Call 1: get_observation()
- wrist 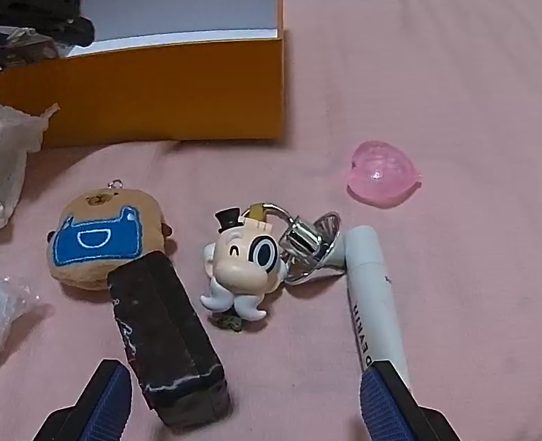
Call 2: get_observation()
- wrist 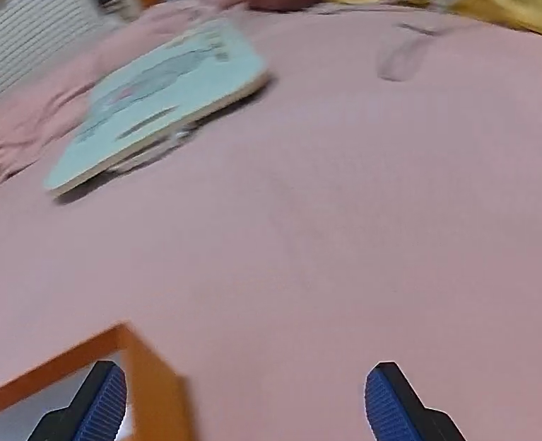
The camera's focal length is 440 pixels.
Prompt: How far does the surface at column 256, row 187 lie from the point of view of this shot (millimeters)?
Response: Close to 406 millimeters.

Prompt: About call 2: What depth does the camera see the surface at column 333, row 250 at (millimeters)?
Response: It's 302 millimeters away.

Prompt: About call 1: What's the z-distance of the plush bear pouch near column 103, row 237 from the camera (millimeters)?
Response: Approximately 167 millimeters.

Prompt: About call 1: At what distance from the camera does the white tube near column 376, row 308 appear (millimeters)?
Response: The depth is 158 millimeters.

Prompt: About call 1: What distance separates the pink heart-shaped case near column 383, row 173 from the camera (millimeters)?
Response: It's roughly 216 millimeters from the lens.

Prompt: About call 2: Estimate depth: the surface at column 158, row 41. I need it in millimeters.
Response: Roughly 1036 millimeters.

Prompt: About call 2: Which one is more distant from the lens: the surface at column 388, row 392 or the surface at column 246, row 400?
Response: The surface at column 246, row 400.

